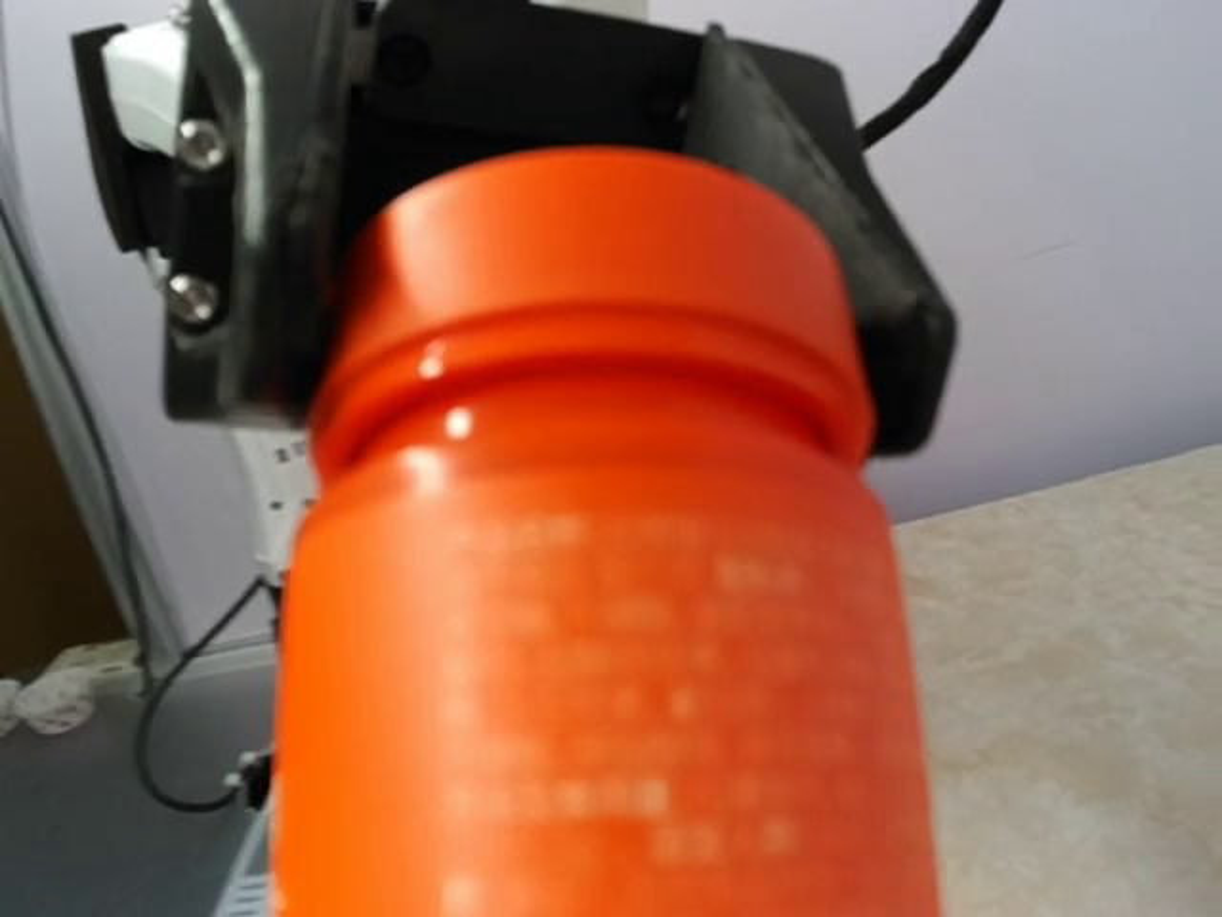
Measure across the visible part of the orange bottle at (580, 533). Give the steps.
Real span: about 4.5 cm
Edges: (304, 533), (886, 533)
Span in pixels = 886 - 304 = 582 px
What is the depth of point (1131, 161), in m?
0.700
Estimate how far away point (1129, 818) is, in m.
0.405
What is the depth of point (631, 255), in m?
0.070
